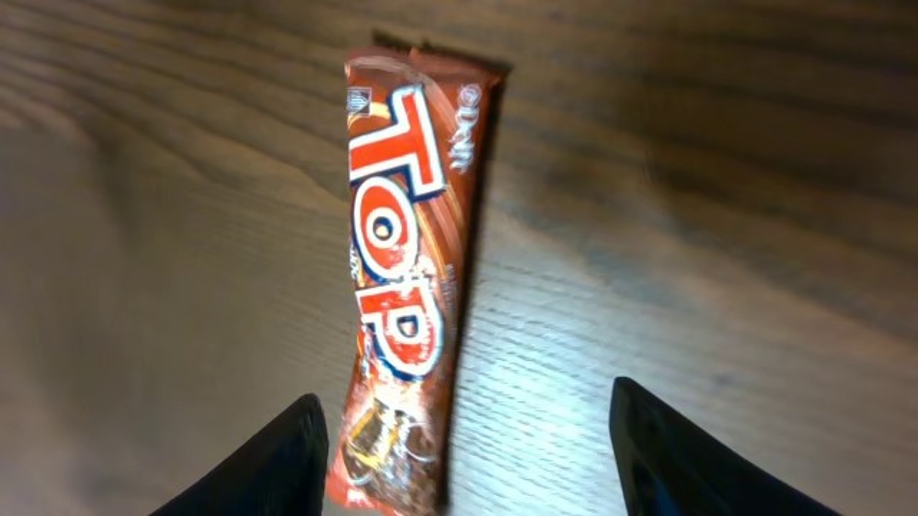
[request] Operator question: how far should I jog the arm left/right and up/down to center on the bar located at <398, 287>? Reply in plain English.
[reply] 18 mm left and 2 mm up should do it.
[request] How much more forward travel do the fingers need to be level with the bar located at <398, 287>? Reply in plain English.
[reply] About 57 mm along the axis.
